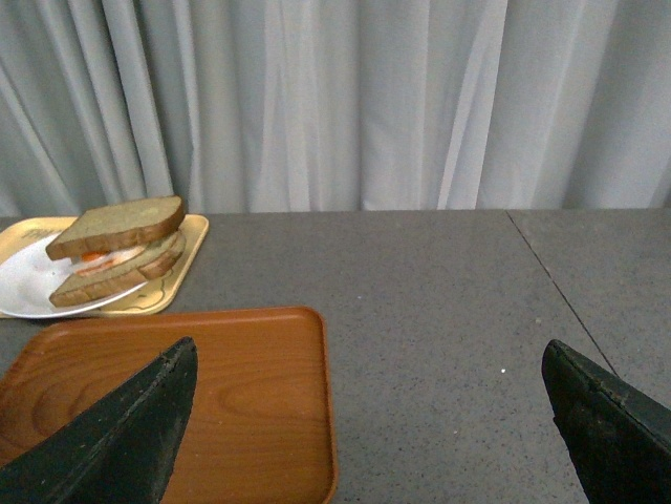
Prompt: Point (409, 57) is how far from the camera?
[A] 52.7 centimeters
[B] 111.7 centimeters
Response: A

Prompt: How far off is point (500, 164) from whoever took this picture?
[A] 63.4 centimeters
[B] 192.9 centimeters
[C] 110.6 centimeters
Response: A

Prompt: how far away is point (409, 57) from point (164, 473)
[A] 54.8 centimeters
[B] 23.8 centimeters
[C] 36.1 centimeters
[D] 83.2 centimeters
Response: A

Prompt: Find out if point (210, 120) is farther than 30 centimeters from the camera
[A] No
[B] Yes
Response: B

